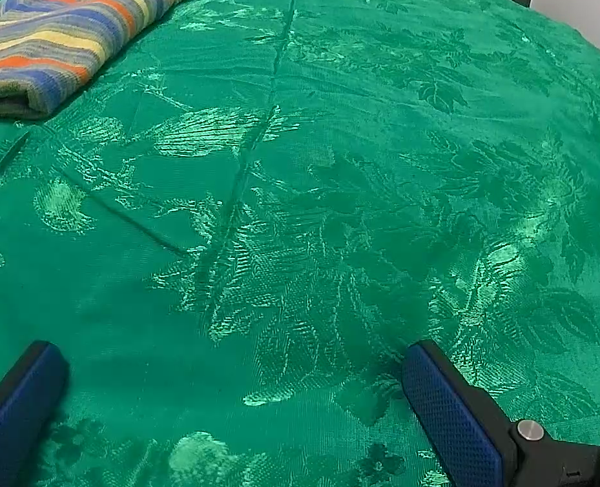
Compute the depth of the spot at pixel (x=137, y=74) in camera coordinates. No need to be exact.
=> The depth is 0.18 metres.
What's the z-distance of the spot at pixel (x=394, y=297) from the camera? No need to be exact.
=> That's 0.11 metres.
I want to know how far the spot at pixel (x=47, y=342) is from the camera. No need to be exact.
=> Around 0.08 metres.
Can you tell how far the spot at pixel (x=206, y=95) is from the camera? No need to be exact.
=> It's about 0.17 metres away.
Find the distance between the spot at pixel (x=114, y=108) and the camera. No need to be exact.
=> 0.16 metres.
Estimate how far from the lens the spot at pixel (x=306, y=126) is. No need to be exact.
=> Roughly 0.16 metres from the viewpoint.
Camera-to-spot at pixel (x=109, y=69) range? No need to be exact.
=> 0.18 metres, roughly.
